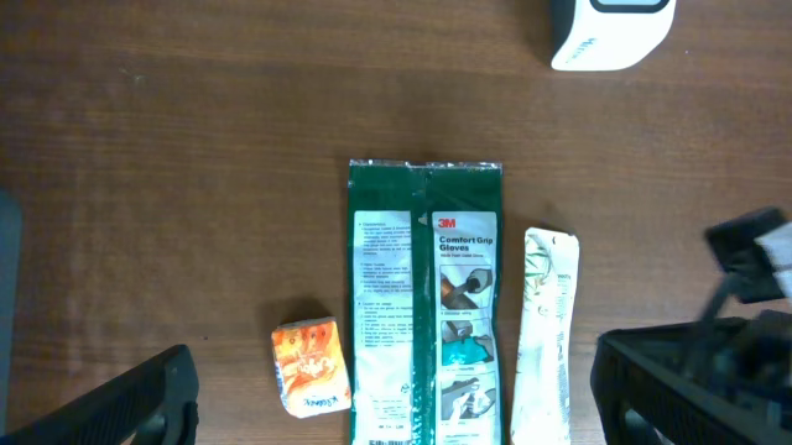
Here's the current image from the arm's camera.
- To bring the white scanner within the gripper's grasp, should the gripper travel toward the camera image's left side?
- no
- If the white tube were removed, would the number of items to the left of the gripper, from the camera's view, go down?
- no
